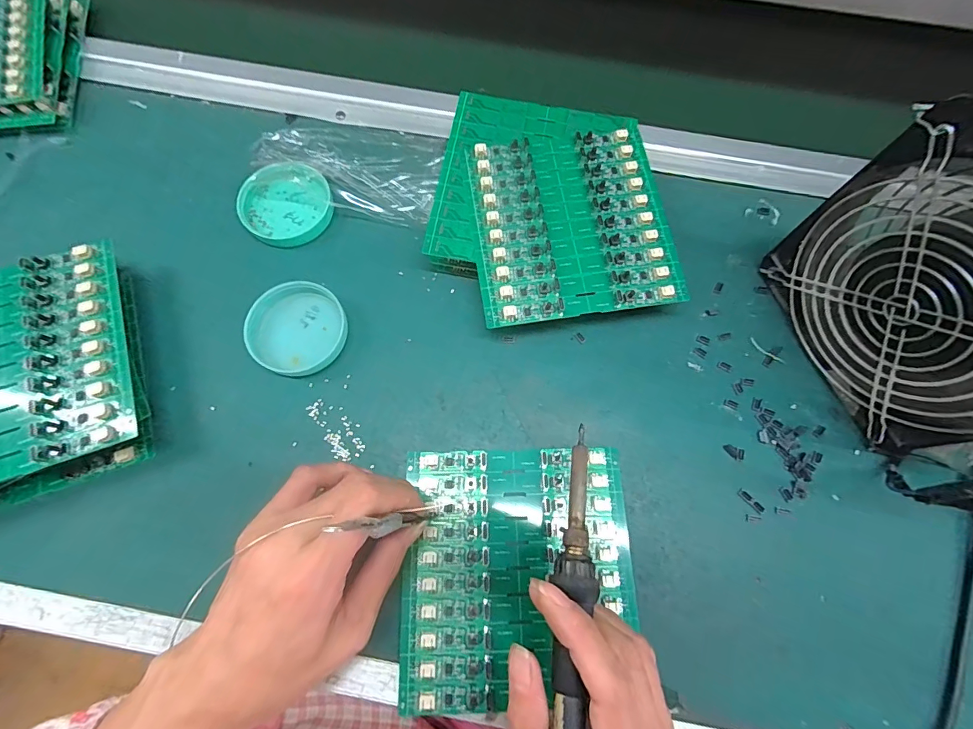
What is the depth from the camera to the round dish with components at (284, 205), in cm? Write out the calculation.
Edges: (234, 205), (333, 205)
Actual size across the view ≈ 7.4 cm
Size in pixels = 333 - 234 = 99 px
Focal length ≈ 440 px
Depth = focal length * actual size / size in pixels = 440 * 7.4 / 99 = 32.9 cm
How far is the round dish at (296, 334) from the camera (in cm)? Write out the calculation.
Edges: (243, 329), (348, 329)
Actual size across the view ≈ 7.2 cm
Size in pixels = 348 - 243 = 105 px
Depth = focal length * actual size / size in pixels = 440 * 7.2 / 105 = 30.2 cm
